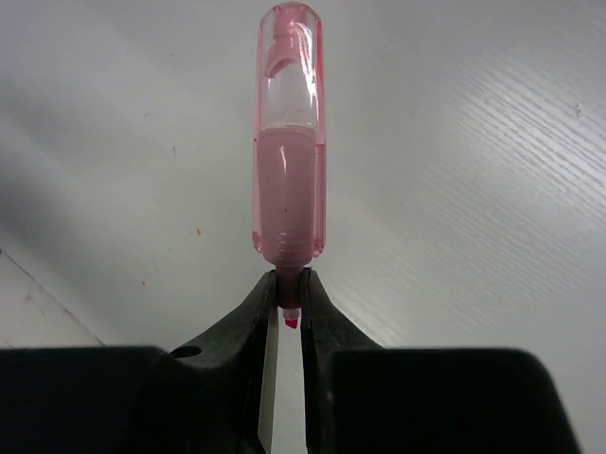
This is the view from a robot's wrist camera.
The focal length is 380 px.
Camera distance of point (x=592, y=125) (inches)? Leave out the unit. 8.1
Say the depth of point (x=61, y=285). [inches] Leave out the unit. 13.0
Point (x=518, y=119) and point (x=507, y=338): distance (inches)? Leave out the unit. 5.3
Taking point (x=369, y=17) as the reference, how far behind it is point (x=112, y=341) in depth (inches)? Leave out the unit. 3.6
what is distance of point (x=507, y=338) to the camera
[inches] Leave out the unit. 9.2
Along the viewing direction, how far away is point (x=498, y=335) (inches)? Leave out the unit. 9.3
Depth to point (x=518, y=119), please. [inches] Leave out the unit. 8.5
